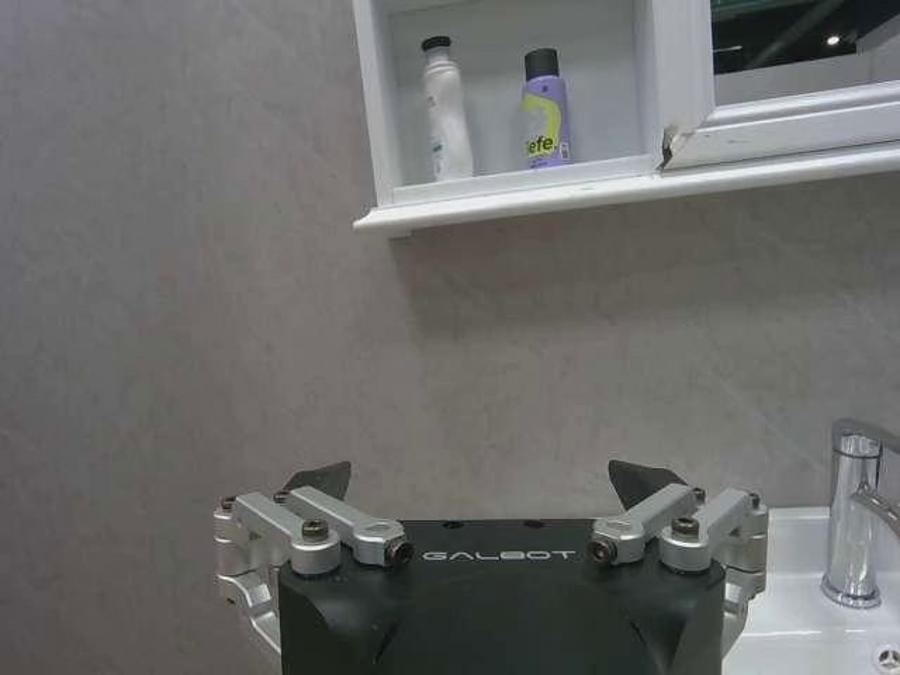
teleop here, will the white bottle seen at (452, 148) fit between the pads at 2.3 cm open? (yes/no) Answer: No
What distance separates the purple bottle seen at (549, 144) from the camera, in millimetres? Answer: Approximately 555 mm
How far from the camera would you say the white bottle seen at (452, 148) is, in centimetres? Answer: Approximately 56.5 cm
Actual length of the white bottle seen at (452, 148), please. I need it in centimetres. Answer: Approximately 14.3 cm
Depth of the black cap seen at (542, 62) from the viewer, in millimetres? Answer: Approximately 550 mm
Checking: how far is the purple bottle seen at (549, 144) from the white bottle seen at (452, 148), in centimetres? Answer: Approximately 9.8 cm
